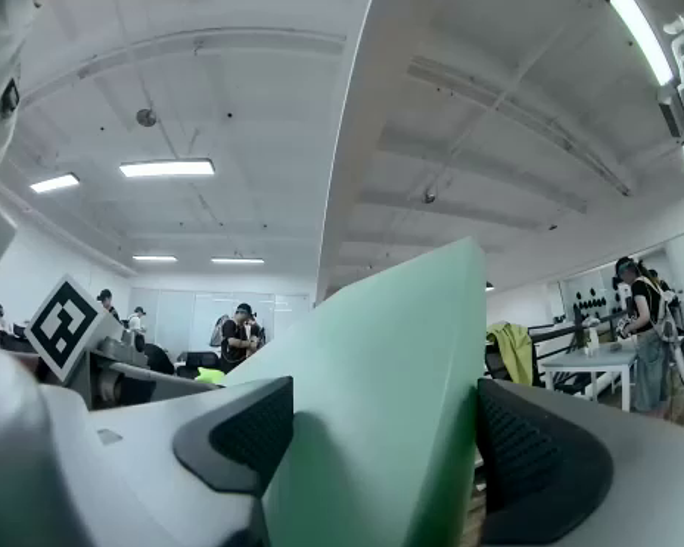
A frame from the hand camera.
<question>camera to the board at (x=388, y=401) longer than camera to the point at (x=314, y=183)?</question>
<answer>No.</answer>
